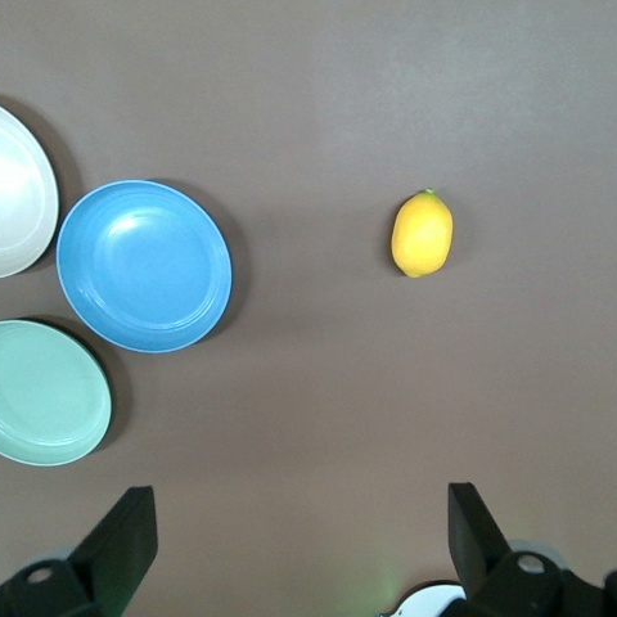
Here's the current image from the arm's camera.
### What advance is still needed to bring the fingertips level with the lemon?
That'd be 14 inches.

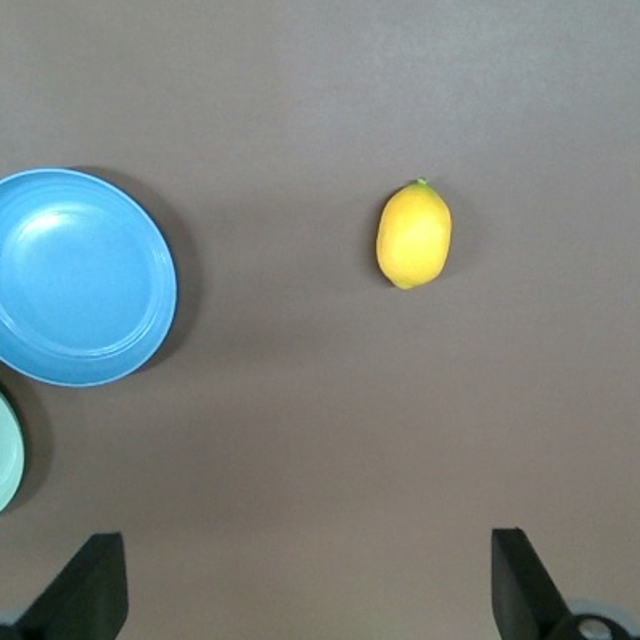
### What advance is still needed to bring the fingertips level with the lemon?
That'd be 14 inches.

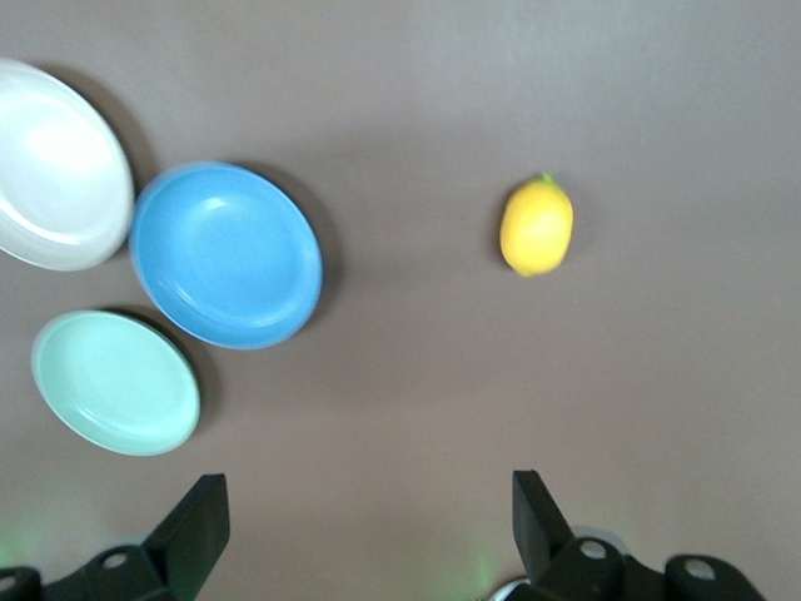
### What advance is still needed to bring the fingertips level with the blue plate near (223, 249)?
That'd be 14 inches.

